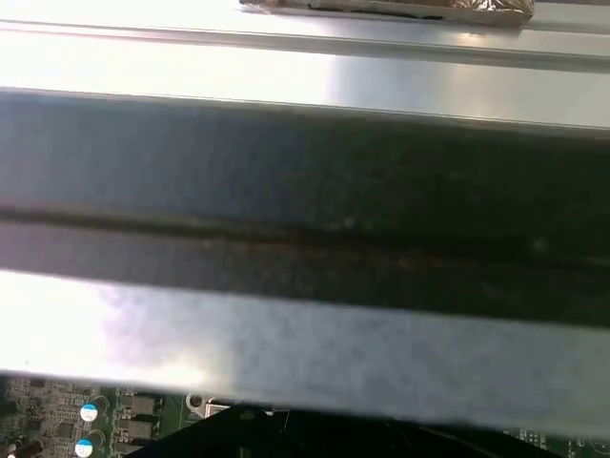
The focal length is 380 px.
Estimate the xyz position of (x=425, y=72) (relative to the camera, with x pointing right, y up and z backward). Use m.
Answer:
(0.068, 0.090, -0.208)

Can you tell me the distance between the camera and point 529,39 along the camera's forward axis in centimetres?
20.7

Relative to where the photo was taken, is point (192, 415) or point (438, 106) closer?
point (192, 415)

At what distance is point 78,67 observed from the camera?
0.214 m

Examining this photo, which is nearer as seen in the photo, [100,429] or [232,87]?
[100,429]

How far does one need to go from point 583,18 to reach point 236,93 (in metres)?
0.197

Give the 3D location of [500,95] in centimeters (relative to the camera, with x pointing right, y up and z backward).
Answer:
(10.8, 7.6, -20.5)

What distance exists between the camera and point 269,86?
0.691ft

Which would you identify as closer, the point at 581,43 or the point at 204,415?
the point at 204,415

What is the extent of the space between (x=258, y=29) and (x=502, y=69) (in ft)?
0.453

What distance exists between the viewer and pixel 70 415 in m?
0.173

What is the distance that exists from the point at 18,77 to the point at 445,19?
9.62 inches

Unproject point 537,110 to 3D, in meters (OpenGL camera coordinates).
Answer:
(0.127, 0.067, -0.203)

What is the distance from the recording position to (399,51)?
0.210m

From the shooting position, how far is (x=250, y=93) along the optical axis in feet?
0.691

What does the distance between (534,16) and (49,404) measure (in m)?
0.321

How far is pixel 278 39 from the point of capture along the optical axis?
0.213m

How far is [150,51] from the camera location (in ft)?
0.704

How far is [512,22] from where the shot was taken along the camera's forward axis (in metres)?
0.205

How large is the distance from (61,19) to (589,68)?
0.298 metres

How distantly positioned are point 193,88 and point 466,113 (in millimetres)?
152
